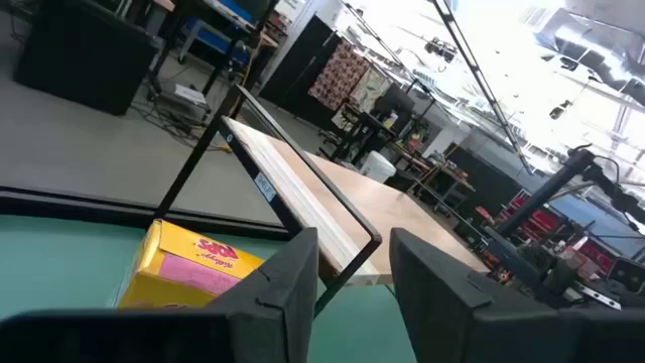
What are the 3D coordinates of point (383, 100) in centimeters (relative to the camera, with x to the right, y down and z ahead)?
(77.8, -113.1, 436.2)

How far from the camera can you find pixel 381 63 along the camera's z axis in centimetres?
477.2

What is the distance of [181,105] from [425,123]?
319.2 cm

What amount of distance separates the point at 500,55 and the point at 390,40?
1.515 metres

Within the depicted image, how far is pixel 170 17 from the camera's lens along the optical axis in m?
2.882

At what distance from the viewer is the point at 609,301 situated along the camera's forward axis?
0.481m

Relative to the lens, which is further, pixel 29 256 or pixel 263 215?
pixel 263 215

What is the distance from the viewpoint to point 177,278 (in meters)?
0.153

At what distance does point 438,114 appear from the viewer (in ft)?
14.944

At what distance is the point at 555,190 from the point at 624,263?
68.8 cm

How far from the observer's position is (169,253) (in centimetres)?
15.9

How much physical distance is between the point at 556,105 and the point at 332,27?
314.6 cm

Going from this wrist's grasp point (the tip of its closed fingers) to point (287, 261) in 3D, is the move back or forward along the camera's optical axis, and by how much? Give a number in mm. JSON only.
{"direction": "back", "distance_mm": 31}

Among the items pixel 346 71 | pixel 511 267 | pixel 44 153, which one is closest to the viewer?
pixel 511 267

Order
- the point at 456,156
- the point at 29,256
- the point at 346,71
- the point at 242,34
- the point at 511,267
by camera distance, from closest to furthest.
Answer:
1. the point at 29,256
2. the point at 511,267
3. the point at 242,34
4. the point at 456,156
5. the point at 346,71

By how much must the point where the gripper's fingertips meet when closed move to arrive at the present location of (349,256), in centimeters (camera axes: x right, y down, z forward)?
(0.6, 3.0, 11.4)

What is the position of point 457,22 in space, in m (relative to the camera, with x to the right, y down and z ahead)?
(1.602, -1.972, 3.936)

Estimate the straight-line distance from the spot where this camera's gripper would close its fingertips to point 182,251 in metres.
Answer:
0.101

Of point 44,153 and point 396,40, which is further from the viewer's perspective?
point 396,40

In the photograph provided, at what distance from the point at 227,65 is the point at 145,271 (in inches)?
158.01

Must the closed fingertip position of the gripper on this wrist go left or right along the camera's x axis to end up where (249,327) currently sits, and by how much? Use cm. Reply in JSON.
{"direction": "left", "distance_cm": 2.0}

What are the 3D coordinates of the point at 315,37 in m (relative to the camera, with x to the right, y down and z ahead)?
(-0.138, -2.184, 4.830)

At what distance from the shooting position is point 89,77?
223.2cm

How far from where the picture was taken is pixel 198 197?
2.031 meters

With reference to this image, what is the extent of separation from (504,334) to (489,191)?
15.503ft

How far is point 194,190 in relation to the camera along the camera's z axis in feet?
6.825

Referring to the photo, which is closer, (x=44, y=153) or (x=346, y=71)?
(x=44, y=153)
